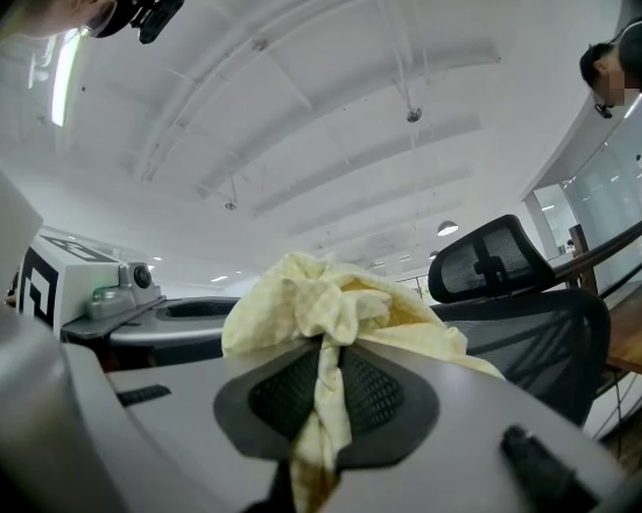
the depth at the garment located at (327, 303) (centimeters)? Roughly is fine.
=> 10 cm.
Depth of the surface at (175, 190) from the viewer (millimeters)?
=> 2776 mm.
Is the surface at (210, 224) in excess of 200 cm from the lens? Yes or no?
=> Yes.
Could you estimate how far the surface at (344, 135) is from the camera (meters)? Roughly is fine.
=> 2.53 m.
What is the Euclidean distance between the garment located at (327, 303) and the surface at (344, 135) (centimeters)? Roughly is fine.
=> 319 cm.
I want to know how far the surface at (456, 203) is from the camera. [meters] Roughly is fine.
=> 4.11 m.
